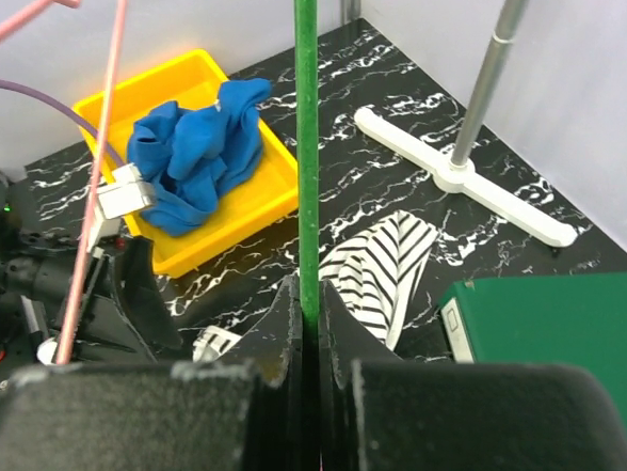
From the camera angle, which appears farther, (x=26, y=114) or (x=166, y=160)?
(x=26, y=114)

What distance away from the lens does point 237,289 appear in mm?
578

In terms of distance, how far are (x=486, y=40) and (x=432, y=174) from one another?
0.21 m

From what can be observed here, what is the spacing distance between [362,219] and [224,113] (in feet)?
0.86

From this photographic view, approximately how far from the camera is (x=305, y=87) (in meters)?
0.11

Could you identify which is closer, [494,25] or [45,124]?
[494,25]

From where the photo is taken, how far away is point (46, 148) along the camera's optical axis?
2.397 ft

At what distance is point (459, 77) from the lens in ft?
2.28

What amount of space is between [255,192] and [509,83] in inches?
16.24

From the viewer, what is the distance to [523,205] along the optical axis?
58.9cm

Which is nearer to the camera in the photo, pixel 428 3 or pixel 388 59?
pixel 428 3

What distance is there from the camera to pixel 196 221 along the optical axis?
1.990 feet

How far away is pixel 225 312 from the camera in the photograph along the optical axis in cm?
56.3

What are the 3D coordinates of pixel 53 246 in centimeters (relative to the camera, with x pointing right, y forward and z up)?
(-23.3, 37.3, -1.0)

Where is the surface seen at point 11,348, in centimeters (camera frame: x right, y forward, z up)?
(-39.8, 54.8, -14.9)

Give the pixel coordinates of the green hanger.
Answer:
[307, 132]

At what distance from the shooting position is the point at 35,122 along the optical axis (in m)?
0.69

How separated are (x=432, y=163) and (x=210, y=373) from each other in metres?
0.64
